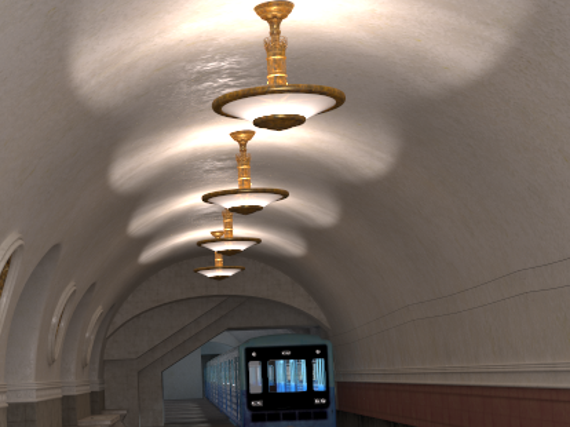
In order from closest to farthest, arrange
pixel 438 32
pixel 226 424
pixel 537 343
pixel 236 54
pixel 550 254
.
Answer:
pixel 438 32
pixel 236 54
pixel 550 254
pixel 537 343
pixel 226 424

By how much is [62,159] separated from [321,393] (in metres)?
17.9

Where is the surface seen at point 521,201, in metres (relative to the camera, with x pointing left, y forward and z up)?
(-2.18, 11.76, 0.10)

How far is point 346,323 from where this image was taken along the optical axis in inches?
1015

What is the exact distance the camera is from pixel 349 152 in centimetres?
1447

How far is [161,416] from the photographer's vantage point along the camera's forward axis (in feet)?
99.3

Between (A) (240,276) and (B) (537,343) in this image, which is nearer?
(B) (537,343)

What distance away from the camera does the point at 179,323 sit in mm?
29055

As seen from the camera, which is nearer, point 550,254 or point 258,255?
point 550,254

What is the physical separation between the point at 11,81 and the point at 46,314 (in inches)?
321

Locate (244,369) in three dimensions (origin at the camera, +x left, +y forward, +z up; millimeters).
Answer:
(935, 28098, -3605)

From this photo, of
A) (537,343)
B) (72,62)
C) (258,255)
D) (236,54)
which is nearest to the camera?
(72,62)

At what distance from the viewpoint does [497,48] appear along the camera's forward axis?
934 centimetres

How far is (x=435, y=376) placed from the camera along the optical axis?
705 inches

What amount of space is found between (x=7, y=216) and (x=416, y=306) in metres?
9.05

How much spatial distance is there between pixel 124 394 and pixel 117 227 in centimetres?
1266

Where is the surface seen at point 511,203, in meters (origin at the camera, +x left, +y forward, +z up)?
(-2.14, 12.01, 0.09)

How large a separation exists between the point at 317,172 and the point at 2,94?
336 inches

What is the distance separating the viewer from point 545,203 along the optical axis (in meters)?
11.2

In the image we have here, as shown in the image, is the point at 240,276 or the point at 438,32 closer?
the point at 438,32

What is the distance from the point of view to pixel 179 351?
100 ft

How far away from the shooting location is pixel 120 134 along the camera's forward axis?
39.5ft

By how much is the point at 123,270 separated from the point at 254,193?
9.52 metres
